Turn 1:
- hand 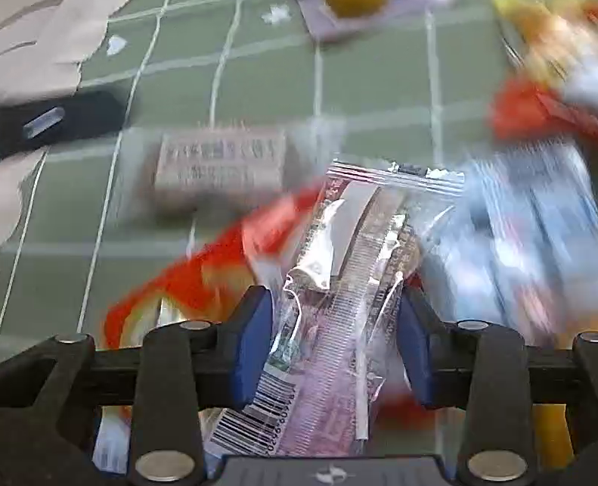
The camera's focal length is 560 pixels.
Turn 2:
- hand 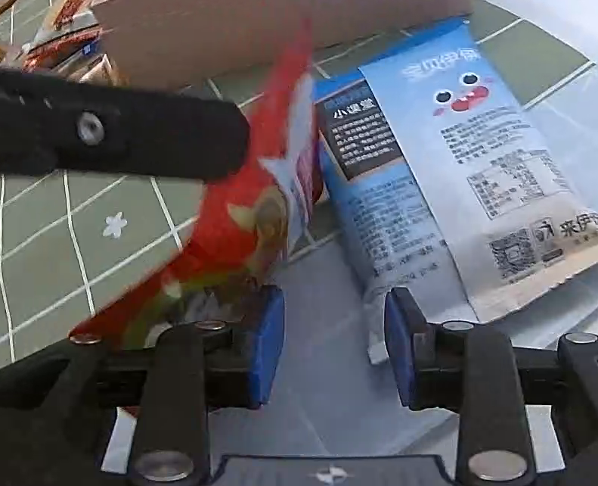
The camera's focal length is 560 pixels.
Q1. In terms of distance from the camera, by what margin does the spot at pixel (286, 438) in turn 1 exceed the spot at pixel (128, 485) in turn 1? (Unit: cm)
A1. Around 8.0 cm deeper.

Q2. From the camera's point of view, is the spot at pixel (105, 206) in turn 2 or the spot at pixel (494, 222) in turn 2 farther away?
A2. The farther one is the spot at pixel (105, 206) in turn 2.

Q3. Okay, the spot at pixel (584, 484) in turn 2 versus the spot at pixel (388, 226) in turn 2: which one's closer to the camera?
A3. The nearer one is the spot at pixel (584, 484) in turn 2.

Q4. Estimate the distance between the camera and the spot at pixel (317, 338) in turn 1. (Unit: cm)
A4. Around 14.5 cm.

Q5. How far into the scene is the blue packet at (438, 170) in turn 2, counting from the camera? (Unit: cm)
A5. It's roughly 20.0 cm from the lens.

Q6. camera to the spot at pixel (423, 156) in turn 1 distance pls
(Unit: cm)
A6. The depth is 20.6 cm.

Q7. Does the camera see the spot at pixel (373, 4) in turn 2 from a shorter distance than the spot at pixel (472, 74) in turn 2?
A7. no

